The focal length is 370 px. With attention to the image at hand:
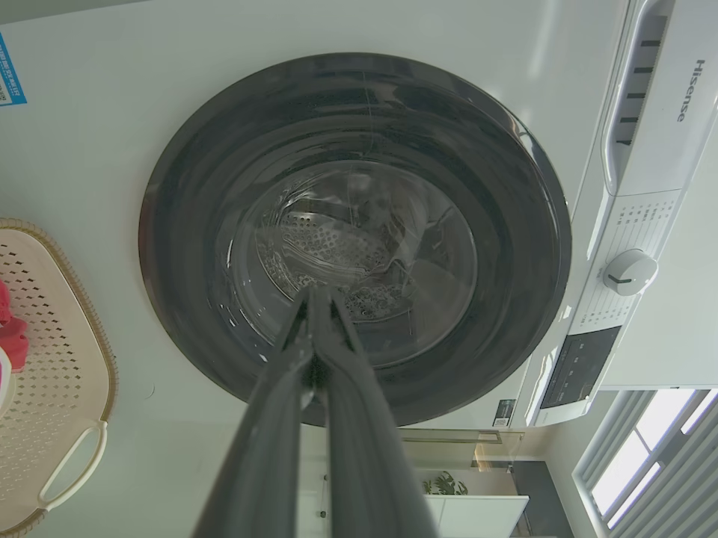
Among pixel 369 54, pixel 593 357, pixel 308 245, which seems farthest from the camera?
pixel 593 357

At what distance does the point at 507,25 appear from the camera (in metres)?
0.362

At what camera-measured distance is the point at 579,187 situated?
44.7 cm

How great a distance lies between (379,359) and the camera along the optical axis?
0.536 m

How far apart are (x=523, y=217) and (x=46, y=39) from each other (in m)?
0.523

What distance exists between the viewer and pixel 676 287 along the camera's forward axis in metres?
0.556

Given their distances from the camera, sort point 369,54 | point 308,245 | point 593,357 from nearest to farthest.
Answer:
point 369,54 → point 308,245 → point 593,357

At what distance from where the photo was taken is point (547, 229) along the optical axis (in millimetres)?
414

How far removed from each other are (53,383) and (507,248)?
600mm

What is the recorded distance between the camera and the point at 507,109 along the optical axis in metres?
0.386

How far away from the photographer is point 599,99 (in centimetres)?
40.4

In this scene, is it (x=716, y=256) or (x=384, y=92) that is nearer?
(x=384, y=92)

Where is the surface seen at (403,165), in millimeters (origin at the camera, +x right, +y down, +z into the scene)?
(46, -109, 401)

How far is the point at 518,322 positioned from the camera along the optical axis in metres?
0.444

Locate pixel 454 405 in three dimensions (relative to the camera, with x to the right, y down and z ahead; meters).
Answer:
(0.132, 0.190, 0.519)

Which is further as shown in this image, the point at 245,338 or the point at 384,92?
the point at 245,338

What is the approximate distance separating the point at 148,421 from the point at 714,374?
97.5 cm

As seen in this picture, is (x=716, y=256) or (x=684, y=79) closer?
(x=684, y=79)

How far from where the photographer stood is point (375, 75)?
36.0cm

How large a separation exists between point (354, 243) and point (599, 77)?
305 mm

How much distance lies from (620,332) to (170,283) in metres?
0.642

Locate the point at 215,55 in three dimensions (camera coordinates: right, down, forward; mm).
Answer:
(-141, -212, 351)

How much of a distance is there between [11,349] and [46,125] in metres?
0.273
